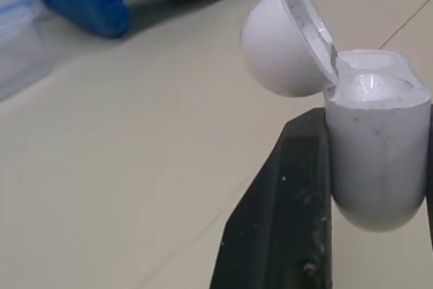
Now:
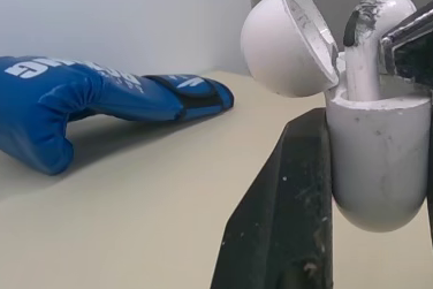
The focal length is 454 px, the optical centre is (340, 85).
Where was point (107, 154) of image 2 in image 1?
[159, 21]
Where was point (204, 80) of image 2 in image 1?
out of view
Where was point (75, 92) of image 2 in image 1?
out of view
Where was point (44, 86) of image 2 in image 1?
out of view
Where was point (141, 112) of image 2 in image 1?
out of view
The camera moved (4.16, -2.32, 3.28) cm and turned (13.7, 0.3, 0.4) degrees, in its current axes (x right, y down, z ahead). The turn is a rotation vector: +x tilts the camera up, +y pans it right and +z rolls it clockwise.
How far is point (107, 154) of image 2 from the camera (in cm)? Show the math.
In image 1: (159, 21)
Lens distortion: small
Corrected for the turn = (159, 21) rotated by (-13.7, -0.3, -0.4) degrees = (157, 131)
Shift in x = 157 - 107 = 50 px
Pixels from centre = 157 - 340 = -183 px
Depth = (focal length * move right - pixels from centre * move ahead) / shift = (454 * 4.16 - (-183) * 3.28) / 50 = (1888.64 - (-600.24)) / 50 = 2488.88 / 50 = 49.8 cm
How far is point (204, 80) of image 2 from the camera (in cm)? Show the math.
In image 1: out of view, so can't triangulate
Estimated depth ≈ 62.2 cm
